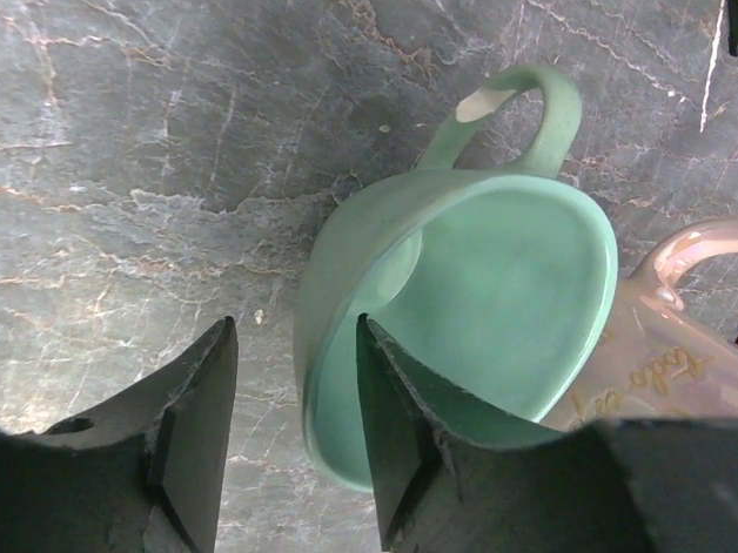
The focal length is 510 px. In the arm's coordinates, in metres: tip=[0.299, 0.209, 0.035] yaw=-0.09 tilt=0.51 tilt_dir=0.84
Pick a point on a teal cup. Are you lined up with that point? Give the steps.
Teal cup: pixel (489, 294)
Spot straight below the gripper: (272, 287)
Gap right in the image ~ 0.063 m
Gap up in the image ~ 0.003 m
Image right, in the arm's axes = (cos(yaw), sin(yaw)) = (cos(-0.09), sin(-0.09)) = (0.996, -0.090)
Image up, in the arm's axes = (-sin(yaw), cos(yaw)) = (0.090, 0.996)
Move = gap right * image right + gap up * image up = 0.063 * (0.996, -0.090) + 0.003 * (0.090, 0.996) = (0.063, -0.003) m
Goal = tip + move = (0.299, 0.209) + (0.063, -0.003) = (0.362, 0.206) m
Distance to move = sqrt(0.063**2 + (-0.003)**2) = 0.063 m
Lined up (within 0.02 m)? 0.063 >= 0.02, so no
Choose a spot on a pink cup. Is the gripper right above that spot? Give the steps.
Pink cup: pixel (664, 353)
Spot straight below the gripper: (272, 287)
Gap right in the image ~ 0.103 m
Gap up in the image ~ -0.007 m
Image right, in the arm's axes = (cos(yaw), sin(yaw)) = (cos(-0.09), sin(-0.09)) = (0.996, -0.090)
Image up, in the arm's axes = (-sin(yaw), cos(yaw)) = (0.090, 0.996)
Move = gap right * image right + gap up * image up = 0.103 * (0.996, -0.090) + (-0.007) * (0.090, 0.996) = (0.102, -0.016) m
Goal = tip + move = (0.299, 0.209) + (0.102, -0.016) = (0.401, 0.193) m
Distance to move = sqrt(0.102**2 + (-0.016)**2) = 0.103 m
Lined up (within 0.02 m)? 0.103 >= 0.02, so no
